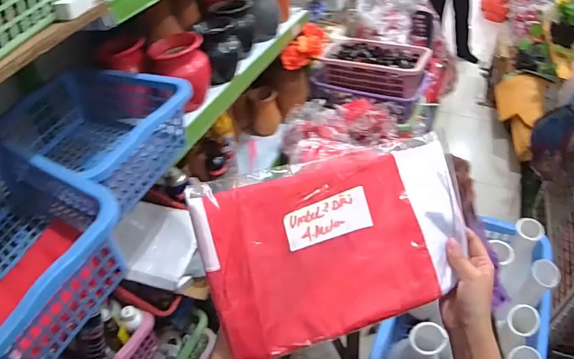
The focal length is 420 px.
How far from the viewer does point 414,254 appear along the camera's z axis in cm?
43.5

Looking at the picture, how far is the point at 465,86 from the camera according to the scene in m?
2.575

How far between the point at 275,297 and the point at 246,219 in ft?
0.277

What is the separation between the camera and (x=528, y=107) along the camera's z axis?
203.8 cm

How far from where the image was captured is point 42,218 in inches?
26.62

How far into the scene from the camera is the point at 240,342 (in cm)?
39.6

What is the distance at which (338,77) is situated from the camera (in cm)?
161.9

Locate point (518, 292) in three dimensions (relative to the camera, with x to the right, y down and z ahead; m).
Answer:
(0.439, 0.227, 0.684)

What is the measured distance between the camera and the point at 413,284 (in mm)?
423

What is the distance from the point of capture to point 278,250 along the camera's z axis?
0.423 metres

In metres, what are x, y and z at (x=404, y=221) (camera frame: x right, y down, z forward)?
(0.131, 0.048, 0.451)

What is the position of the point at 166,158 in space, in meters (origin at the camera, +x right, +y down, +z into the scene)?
(-0.233, -0.039, 0.777)

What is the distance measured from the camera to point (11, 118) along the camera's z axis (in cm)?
79.4

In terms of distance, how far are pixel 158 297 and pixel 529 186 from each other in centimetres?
188.6
